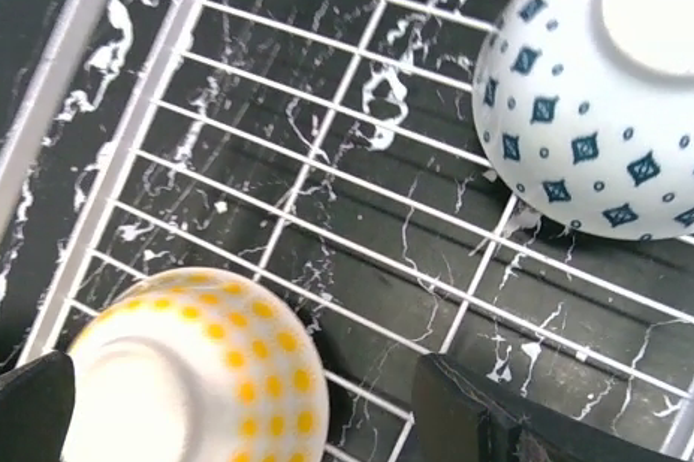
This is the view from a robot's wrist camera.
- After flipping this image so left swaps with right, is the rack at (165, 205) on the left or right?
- Right
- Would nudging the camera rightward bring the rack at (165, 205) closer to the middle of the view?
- No
